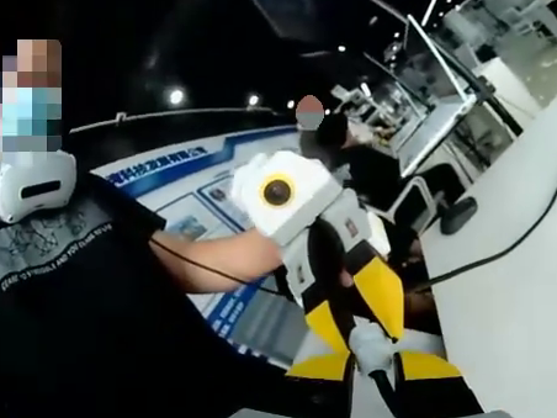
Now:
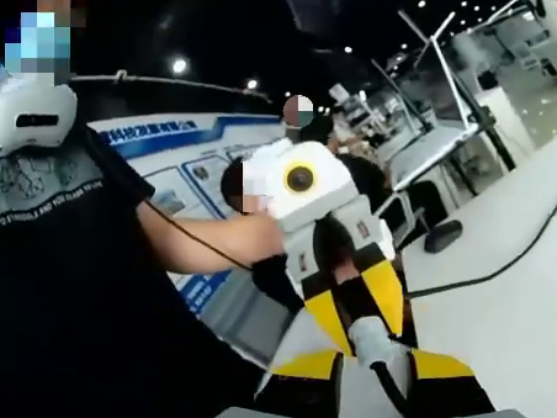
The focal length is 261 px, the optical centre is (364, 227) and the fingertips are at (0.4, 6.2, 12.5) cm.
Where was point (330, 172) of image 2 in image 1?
[306, 178]
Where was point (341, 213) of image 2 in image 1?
[330, 214]
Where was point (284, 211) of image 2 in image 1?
[271, 227]
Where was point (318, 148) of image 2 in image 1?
[289, 157]
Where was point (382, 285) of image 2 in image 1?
[375, 286]
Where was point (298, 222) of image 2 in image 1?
[290, 233]
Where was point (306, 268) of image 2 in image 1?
[304, 279]
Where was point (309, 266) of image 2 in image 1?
[307, 277]
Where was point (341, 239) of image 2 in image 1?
[332, 243]
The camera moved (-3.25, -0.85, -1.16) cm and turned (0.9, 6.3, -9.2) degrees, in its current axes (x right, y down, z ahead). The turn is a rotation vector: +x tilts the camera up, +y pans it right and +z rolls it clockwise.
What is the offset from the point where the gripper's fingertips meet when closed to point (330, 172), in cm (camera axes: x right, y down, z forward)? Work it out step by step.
Same point in image 1: (306, 178)
Lens distortion: small
Without the rotation = (306, 178) rotated by (-0.9, -6.3, 9.2) degrees = (284, 170)
Disparity in x = 284 − 330 = -46 px
Pixels from centre = 284 − 364 = -80 px
Depth = (focal length × move right − pixels from centre × move ahead) / disparity = (261 × (-3.25) − (-80) × (-1.16)) / (-46) = (-848.25 − 92.8) / (-46) = -941.05 / (-46) = 20.5 cm
Right of the camera = (x − centre x) × depth / focal length = (330 − 364) × 20.5 / 261 = -2.7 cm
Down from the camera = (y − centre y) × depth / focal length = (172 − 227) × 20.5 / 261 = -4.3 cm
Offset = (right, down, depth) − fingertips = (-2.7, -4.3, 20.5) − (0.4, 6.2, 12.5) = (-3.1, -10.5, 8.0) cm
Between the fingers? no
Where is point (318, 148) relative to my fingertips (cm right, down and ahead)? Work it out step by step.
Same point in image 1: (289, 157)
Lens distortion: small
Without the rotation = (289, 157) rotated by (-0.9, -6.3, 9.2) degrees = (270, 145)
Disparity in x = 270 − 318 = -48 px
Pixels from centre = 270 − 364 = -94 px
Depth = (focal length × move right − pixels from centre × move ahead) / disparity = (261 × (-3.25) − (-94) × (-1.16)) / (-48) = (-848.25 − 109.04) / (-48) = -957.29 / (-48) = 19.9 cm
Right of the camera ≈ -3.6 cm
Down from the camera ≈ -6.2 cm
Offset = (right, down, depth) − fingertips = (-3.6, -6.2, 19.9) − (0.4, 6.2, 12.5) = (-4.0, -12.4, 7.4) cm
Between the fingers? no
